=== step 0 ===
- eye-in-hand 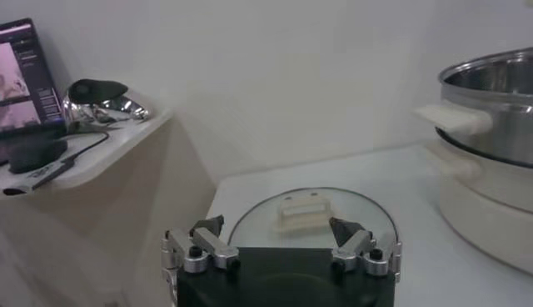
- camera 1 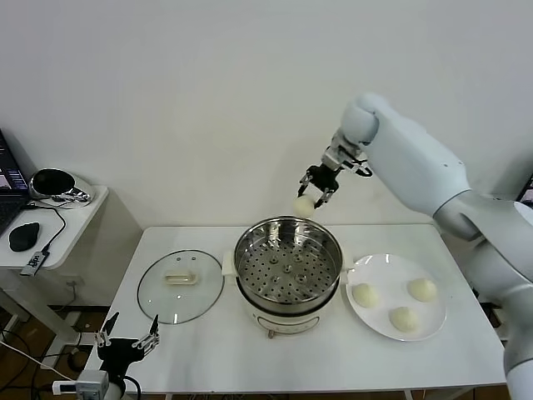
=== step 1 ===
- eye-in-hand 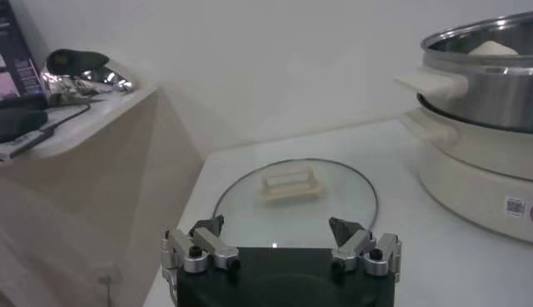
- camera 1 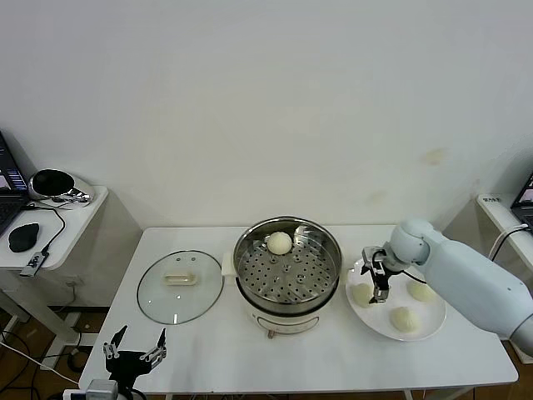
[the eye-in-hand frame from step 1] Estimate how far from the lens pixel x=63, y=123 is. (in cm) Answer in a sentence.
The camera is 43.5 centimeters from pixel x=63, y=123.

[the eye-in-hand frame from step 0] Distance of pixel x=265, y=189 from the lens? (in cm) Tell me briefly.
Somewhere near 63.1 centimeters.

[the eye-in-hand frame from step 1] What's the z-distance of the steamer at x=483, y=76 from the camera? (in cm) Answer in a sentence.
The depth is 27.5 centimeters.

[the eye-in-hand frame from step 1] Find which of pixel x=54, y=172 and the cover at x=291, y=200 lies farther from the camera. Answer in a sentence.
I'd go with pixel x=54, y=172.

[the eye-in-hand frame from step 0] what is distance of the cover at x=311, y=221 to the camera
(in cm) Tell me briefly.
Maybe 44.5 centimeters.

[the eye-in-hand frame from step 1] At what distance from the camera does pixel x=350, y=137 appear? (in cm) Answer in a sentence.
It's roughly 63.9 centimeters from the lens.

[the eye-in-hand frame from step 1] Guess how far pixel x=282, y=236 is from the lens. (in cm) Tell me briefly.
Close to 41.6 centimeters.

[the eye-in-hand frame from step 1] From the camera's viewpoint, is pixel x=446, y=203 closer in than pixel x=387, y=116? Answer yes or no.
Yes.

